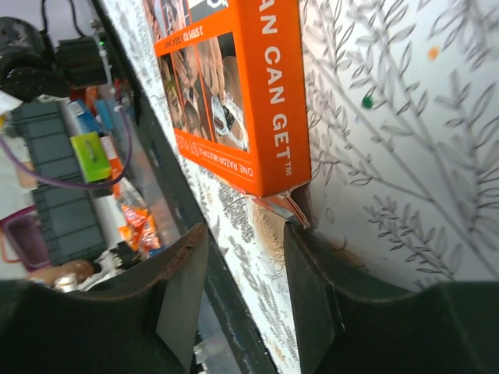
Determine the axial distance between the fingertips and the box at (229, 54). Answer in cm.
1.8 centimeters

